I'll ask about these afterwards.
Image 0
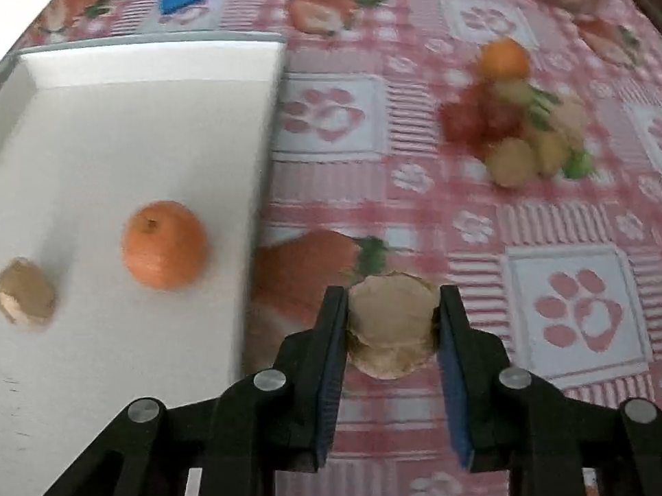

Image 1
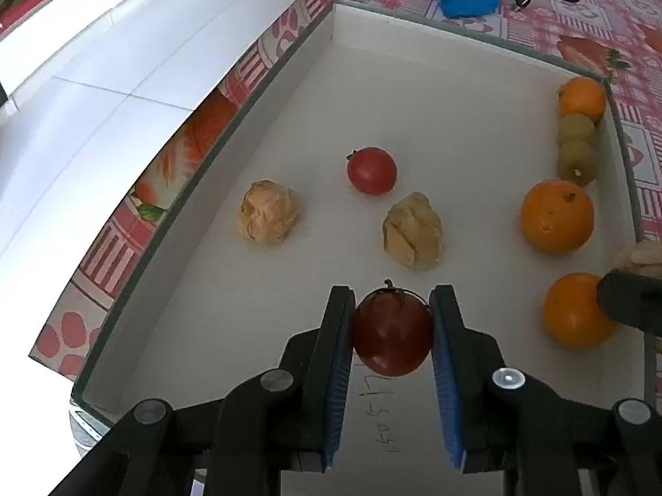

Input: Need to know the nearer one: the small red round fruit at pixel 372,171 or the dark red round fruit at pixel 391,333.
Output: dark red round fruit
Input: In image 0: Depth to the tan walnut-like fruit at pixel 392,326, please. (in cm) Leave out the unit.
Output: 10.4
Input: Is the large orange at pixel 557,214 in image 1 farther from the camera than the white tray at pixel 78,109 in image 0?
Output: No.
